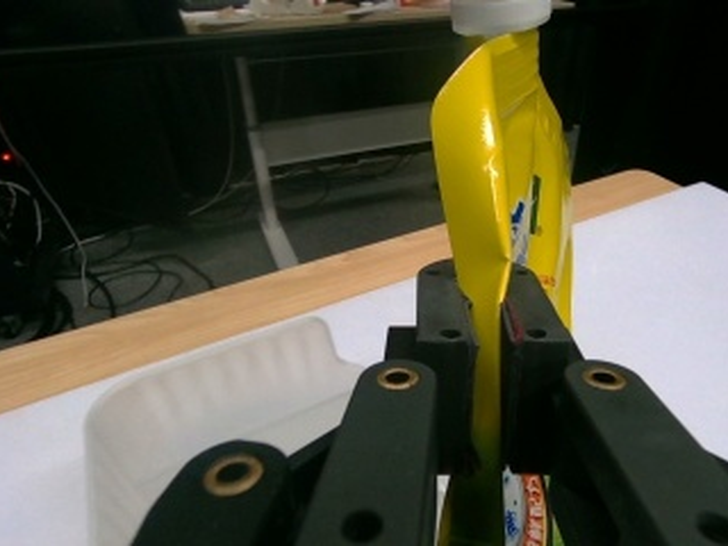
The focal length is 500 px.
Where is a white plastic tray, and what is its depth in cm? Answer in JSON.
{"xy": [214, 410], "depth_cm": 27.7}
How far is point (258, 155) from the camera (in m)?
1.49
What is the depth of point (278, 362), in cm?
28.3
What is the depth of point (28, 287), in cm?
127.5
